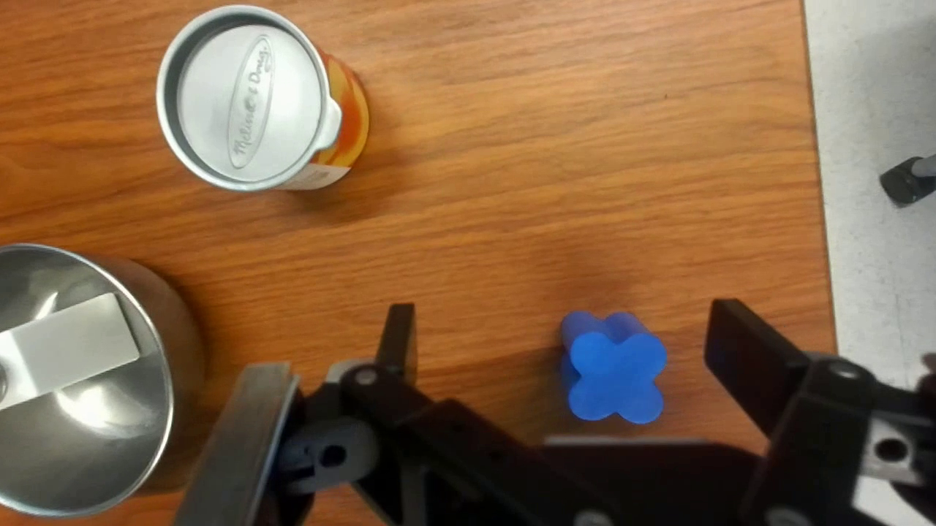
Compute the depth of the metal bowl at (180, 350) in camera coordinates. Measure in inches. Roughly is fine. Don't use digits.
Nine inches

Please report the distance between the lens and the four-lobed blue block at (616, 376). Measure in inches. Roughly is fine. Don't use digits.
Eight inches

